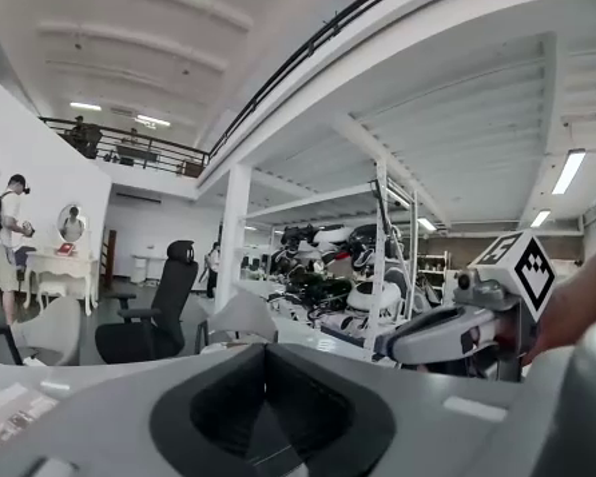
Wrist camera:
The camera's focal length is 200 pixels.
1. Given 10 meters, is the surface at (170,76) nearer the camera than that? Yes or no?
yes
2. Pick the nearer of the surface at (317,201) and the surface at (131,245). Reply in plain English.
Going with the surface at (317,201).
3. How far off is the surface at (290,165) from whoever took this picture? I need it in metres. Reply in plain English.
Maybe 3.32 meters.
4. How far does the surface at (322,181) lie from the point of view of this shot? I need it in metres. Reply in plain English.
Roughly 3.89 meters from the viewpoint.
